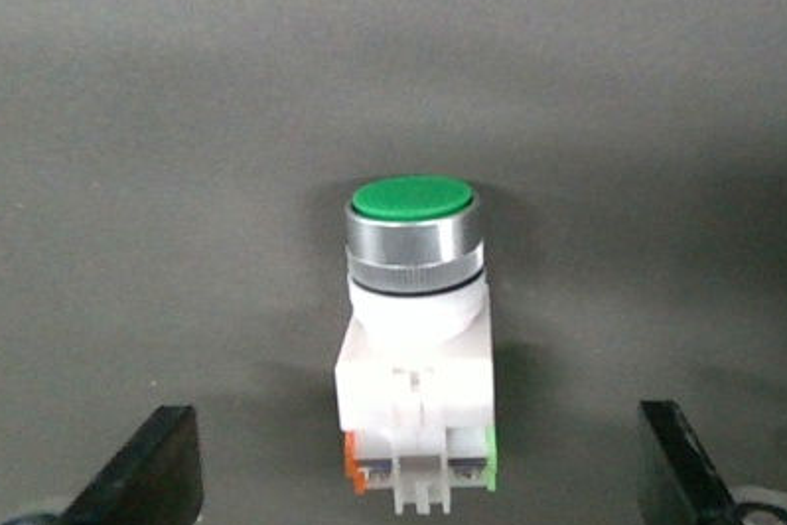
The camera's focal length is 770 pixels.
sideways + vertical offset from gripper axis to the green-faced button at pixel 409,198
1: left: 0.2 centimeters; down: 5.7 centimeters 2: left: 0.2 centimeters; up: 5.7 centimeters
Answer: 2
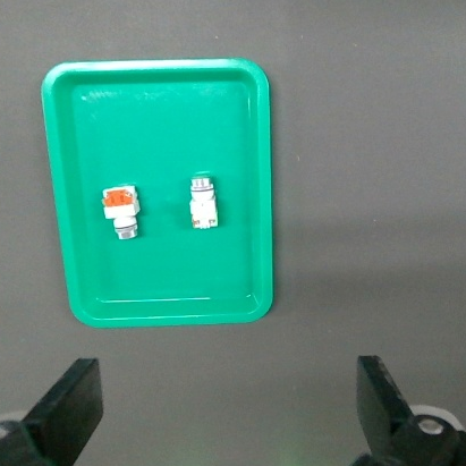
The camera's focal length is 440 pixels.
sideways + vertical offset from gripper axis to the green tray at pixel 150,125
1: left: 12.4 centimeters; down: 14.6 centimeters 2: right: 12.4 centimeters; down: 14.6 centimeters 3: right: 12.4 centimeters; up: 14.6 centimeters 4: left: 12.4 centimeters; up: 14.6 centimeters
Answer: 4
